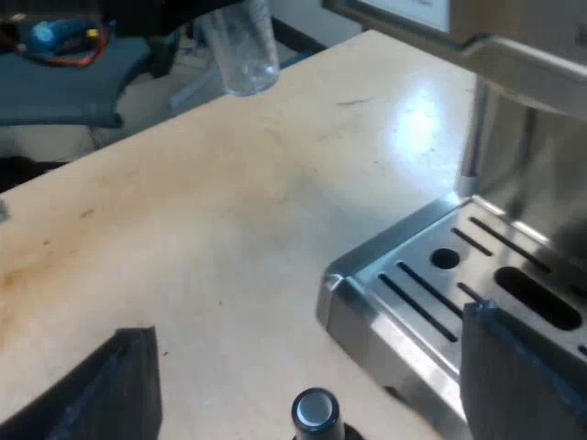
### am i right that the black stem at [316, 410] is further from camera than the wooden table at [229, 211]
no

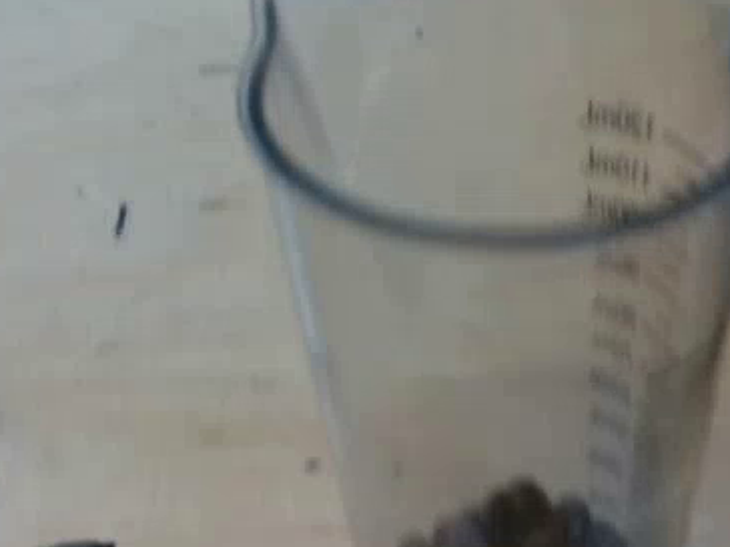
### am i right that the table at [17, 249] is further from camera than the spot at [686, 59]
yes

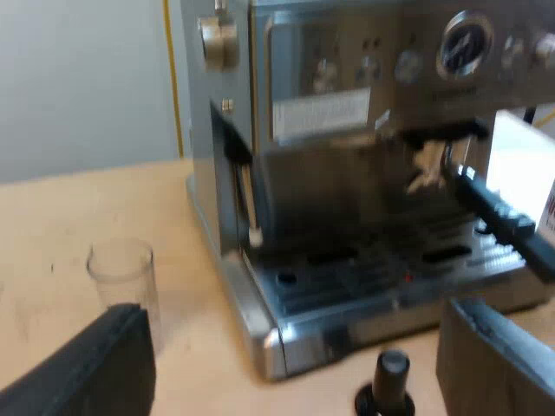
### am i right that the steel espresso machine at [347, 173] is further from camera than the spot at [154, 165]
no

